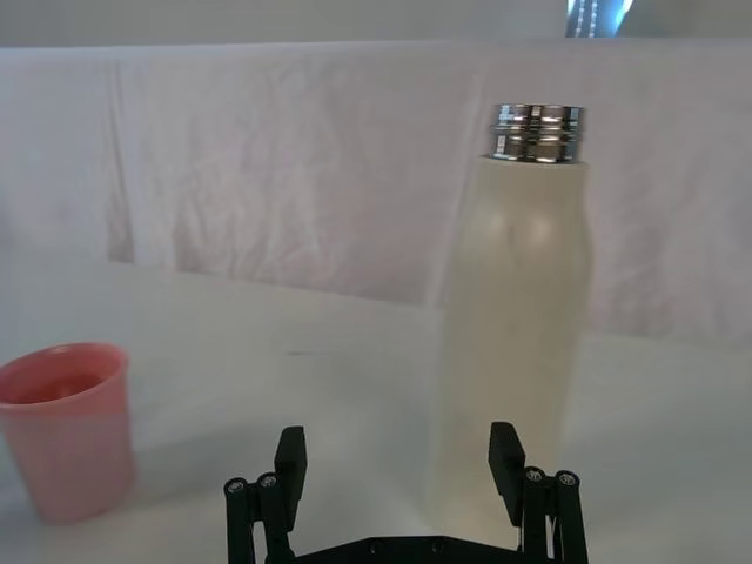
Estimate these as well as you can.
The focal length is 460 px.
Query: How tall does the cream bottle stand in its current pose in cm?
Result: ~22.1cm
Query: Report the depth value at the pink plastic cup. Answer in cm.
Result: ~23.2cm
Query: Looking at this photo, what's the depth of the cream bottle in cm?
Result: ~19.3cm
